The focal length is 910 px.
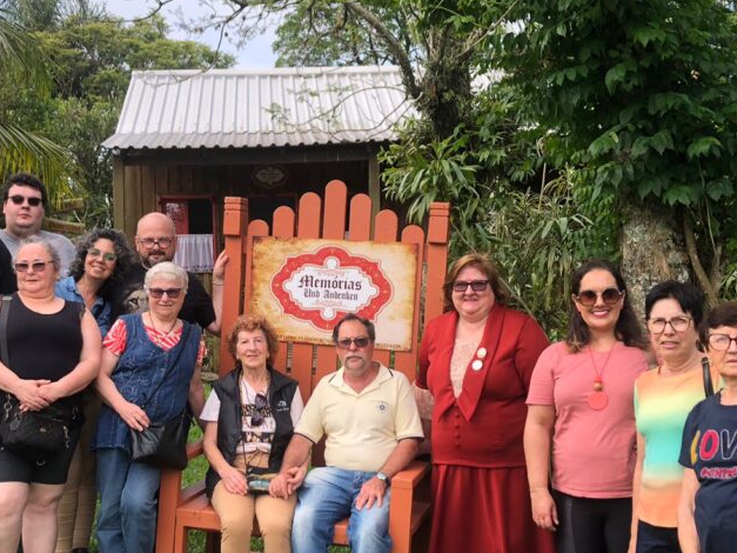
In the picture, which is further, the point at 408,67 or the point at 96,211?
the point at 96,211

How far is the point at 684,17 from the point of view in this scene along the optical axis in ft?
11.6

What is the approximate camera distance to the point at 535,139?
4.35 metres

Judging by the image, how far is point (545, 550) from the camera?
3451 millimetres

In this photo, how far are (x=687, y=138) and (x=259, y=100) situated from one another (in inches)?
322

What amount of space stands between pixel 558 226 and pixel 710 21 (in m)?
2.18

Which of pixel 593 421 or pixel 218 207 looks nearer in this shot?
pixel 593 421

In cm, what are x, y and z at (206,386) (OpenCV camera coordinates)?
(-154, 104, 851)

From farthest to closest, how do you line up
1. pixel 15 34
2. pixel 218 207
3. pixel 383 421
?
1. pixel 218 207
2. pixel 15 34
3. pixel 383 421

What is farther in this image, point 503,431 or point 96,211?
point 96,211

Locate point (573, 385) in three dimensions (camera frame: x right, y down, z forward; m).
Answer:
(0.68, 0.36, 3.08)

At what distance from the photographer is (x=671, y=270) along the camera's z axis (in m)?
3.85

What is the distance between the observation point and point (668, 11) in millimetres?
3554

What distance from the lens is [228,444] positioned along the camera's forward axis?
11.9ft

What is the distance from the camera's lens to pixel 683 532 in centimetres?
256

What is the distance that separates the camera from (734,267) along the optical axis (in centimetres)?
418

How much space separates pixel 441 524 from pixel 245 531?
30.2 inches

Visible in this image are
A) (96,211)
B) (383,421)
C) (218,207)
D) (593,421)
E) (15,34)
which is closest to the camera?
(593,421)

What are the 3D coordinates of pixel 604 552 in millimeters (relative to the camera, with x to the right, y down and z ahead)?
(778, 912, 3038)

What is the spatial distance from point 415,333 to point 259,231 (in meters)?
0.90

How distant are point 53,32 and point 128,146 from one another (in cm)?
1602

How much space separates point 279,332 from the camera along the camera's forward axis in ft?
14.1

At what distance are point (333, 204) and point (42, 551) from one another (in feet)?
6.56
